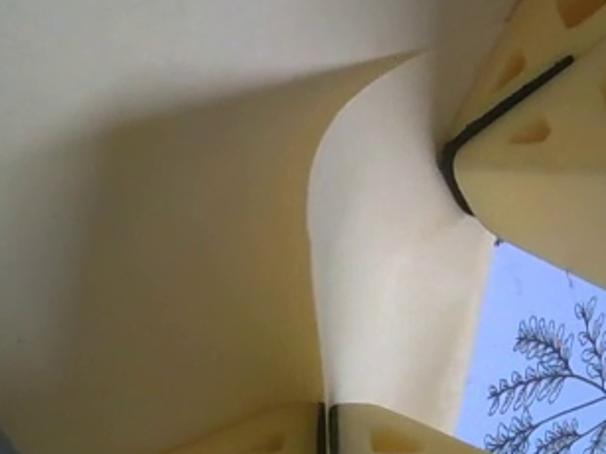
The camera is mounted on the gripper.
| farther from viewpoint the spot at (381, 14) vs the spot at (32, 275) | the spot at (381, 14) |
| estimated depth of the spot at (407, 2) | 92 mm |
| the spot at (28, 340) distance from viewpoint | 70 mm |
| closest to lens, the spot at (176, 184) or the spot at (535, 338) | the spot at (176, 184) |
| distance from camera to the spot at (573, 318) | 138 mm |
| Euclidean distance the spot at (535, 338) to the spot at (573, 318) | 12 mm |
